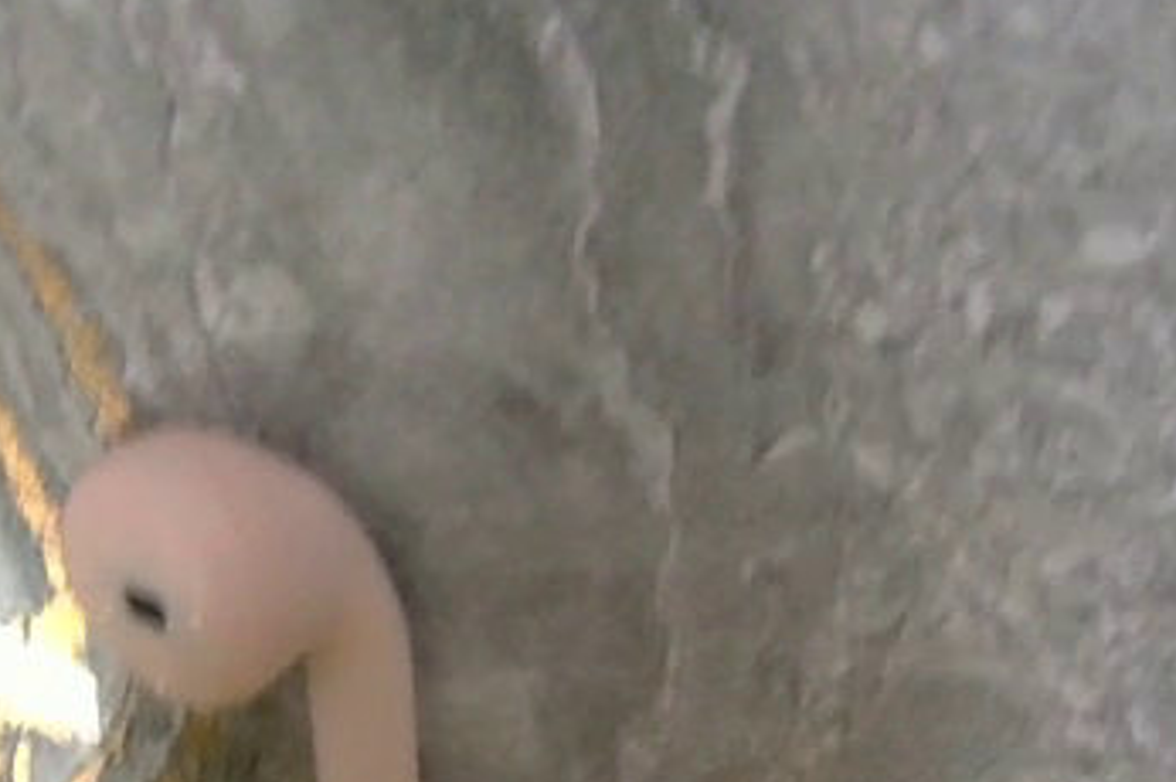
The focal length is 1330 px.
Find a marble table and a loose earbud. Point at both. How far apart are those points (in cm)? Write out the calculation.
Marble table: pixel (1119, 396), depth ≈ 7.7 cm
Loose earbud: pixel (236, 596), depth ≈ 7.3 cm
Difference in the image plane ≈ 5.2 cm
Depth difference = 7.7 − 7.3 = 0.4 cm
Straight-line distance = √(difference in the image plane² + depth difference²) = √(5.2² + 0.4²) = 5.2 cm
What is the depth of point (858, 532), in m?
0.080
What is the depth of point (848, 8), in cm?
7.0
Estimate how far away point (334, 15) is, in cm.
7.0
